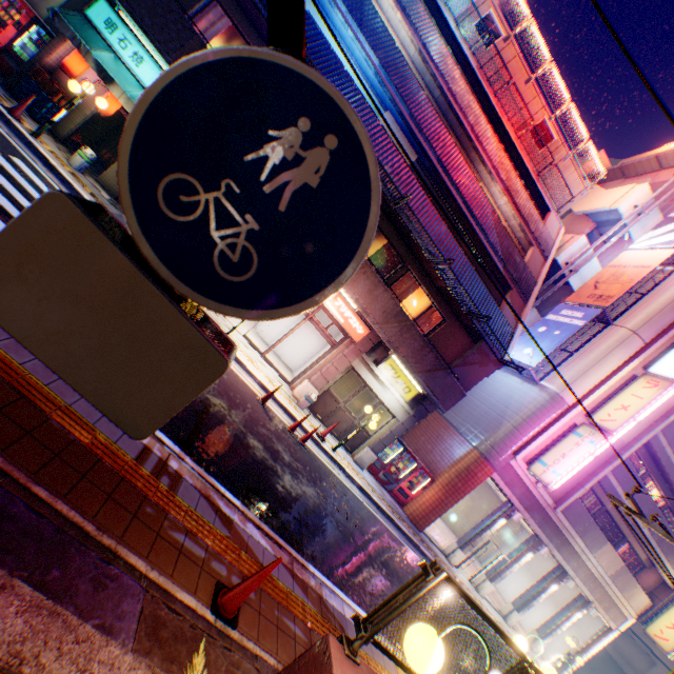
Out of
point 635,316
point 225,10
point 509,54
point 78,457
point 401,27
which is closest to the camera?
point 78,457

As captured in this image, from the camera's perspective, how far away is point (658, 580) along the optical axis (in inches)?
779

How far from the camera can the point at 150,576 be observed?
3438 millimetres

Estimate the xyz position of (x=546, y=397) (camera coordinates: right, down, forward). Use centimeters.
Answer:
(979, 284, 1578)

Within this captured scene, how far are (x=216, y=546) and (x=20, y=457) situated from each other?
250 cm

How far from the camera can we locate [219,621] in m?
3.72

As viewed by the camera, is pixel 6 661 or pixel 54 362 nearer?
pixel 54 362

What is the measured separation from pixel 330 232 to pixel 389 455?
16.2 meters

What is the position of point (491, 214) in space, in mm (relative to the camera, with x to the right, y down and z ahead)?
(6964, -5538, 15211)

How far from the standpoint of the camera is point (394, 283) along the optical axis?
1370 cm

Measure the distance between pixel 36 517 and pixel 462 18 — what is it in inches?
964

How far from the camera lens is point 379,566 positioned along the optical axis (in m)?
9.33

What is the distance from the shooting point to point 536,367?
17.5 m

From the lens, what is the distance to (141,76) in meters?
10.6

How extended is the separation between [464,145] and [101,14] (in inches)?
581

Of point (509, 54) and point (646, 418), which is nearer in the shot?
point (646, 418)

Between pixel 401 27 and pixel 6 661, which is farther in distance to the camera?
pixel 401 27

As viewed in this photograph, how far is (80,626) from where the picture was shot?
2459 mm

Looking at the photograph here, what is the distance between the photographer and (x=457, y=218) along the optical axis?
49.9ft

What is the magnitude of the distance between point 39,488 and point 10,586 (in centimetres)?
104

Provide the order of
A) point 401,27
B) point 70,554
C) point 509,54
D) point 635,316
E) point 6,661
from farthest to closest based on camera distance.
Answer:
point 509,54 → point 635,316 → point 401,27 → point 70,554 → point 6,661

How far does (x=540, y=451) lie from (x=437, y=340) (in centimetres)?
750

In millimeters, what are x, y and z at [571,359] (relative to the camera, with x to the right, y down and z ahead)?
(11397, 1101, 16391)
